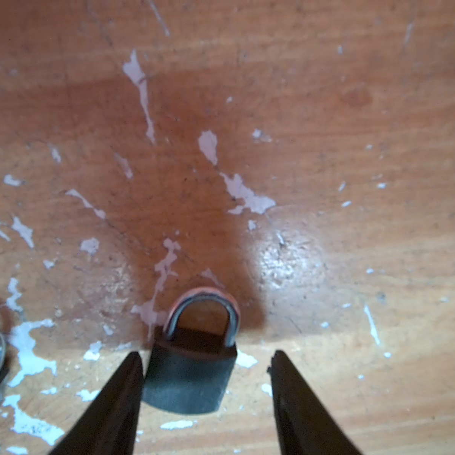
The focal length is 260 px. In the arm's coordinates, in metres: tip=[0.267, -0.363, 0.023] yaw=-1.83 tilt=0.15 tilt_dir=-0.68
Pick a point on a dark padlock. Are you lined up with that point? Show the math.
Dark padlock: pixel (192, 361)
Where the gripper would land: (202, 366)
Offset right in the image ≈ -0.003 m
Offset up in the image ≈ 0.004 m
Image right, in the arm's axes = (cos(yaw), sin(yaw)) = (cos(-1.83), sin(-1.83)) = (-0.256, -0.967)
Image up, in the arm's axes = (-sin(yaw), cos(yaw)) = (0.967, -0.256)
Move = offset right × image right + offset up × image up = -0.003 × (-0.256, -0.967) + 0.004 × (0.967, -0.256) = (0.005, 0.002) m
Goal = tip + move = (0.267, -0.363) + (0.005, 0.002) = (0.272, -0.361) m
Length of the move = √(0.005² + 0.002²) = 0.005 m
Lined up (within 0.02 m)? 0.005 < 0.02, so yes
